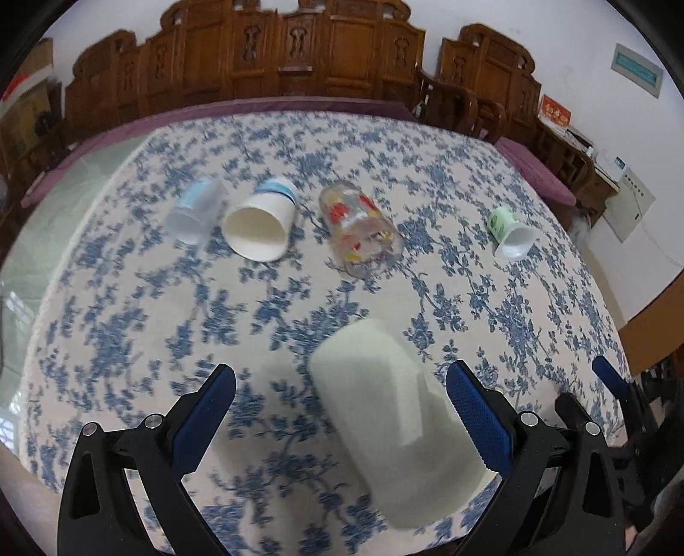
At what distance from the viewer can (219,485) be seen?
0.15 meters

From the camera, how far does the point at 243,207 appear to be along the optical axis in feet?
0.75

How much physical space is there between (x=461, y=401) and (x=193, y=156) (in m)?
0.54

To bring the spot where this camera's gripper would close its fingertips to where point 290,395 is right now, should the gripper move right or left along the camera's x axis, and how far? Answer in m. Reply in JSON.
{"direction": "left", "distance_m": 0.043}

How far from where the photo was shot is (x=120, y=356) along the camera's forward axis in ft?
0.62

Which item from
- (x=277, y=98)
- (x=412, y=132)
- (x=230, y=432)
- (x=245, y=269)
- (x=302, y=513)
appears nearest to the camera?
(x=302, y=513)

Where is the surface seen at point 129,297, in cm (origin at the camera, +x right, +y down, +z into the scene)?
(-24.0, 0.8, 22.6)

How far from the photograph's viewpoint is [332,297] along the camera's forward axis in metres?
0.26

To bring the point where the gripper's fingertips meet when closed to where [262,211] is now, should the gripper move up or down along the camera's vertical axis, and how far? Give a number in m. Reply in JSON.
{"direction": "up", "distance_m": 0.109}

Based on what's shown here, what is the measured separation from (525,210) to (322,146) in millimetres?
432

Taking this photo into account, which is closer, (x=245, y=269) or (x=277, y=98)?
(x=245, y=269)

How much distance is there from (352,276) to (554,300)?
12.34 inches

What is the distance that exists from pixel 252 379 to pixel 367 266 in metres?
0.17

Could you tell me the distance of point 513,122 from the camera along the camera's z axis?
3.449 ft

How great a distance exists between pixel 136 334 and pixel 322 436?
208 millimetres

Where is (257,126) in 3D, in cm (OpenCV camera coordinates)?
(-18.6, -36.4, 48.0)

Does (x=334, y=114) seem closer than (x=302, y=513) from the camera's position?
No

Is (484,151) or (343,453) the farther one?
(484,151)

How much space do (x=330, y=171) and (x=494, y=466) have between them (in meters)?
0.42

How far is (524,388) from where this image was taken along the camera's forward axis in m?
0.22

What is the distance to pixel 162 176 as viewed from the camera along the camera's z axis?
0.35m

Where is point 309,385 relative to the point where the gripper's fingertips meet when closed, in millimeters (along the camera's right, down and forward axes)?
(-27, 45, 79)

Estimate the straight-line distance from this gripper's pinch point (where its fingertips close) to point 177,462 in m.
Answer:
0.09

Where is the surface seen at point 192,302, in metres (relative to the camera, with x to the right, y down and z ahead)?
(-0.152, 0.012, 0.236)

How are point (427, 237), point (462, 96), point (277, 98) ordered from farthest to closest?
point (277, 98) > point (462, 96) > point (427, 237)

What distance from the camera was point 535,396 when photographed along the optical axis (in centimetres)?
21.8

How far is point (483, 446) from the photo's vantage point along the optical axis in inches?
2.86
